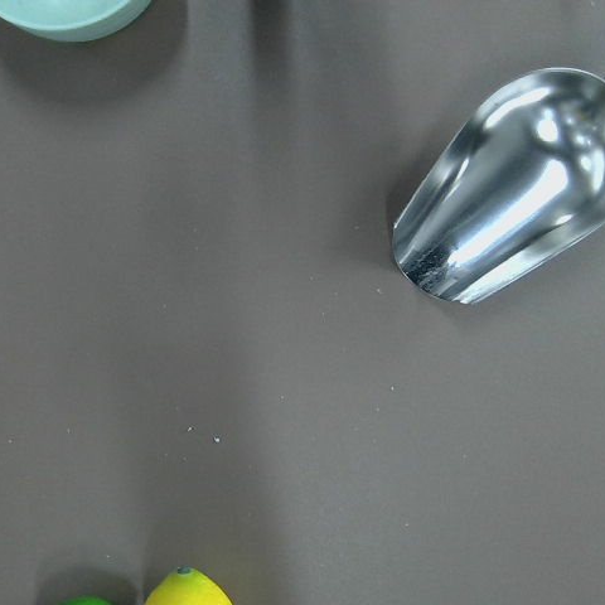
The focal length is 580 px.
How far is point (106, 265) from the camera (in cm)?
39.5
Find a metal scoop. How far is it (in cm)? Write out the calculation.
Location: (514, 184)
Edge pixels: (484, 101), (574, 243)
Apparent size = √((574 - 484)² + (243 - 101)²) = 168 px
True size ≈ 10.1 cm
Distance from the camera = focal length × true size / apparent size = 580 × 10.1 / 168 = 34.9 cm
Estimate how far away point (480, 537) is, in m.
0.372
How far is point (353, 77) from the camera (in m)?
0.384
